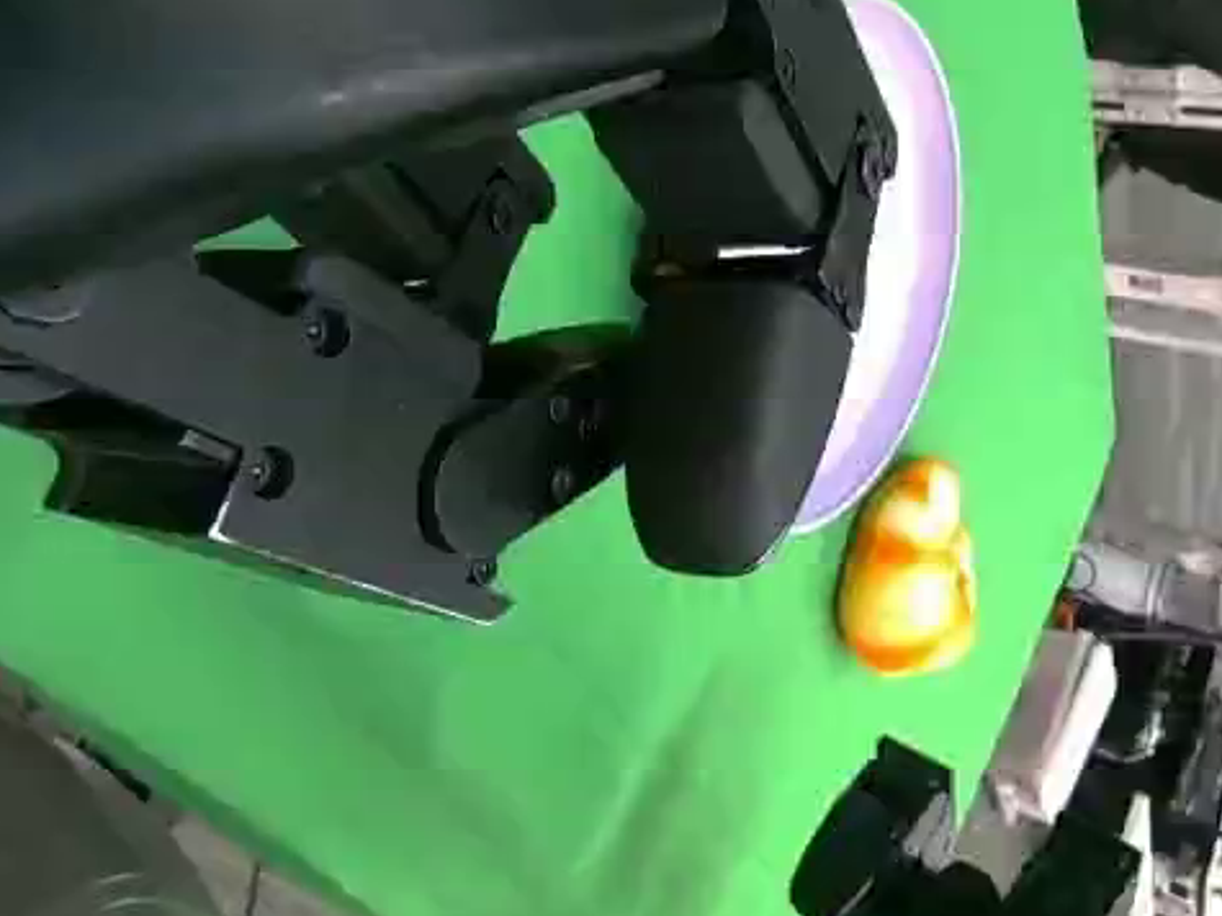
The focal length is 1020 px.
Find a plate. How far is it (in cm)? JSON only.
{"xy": [924, 253], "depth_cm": 44.4}
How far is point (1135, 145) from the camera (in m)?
2.897
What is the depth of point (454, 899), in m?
0.284
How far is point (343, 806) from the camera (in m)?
0.247
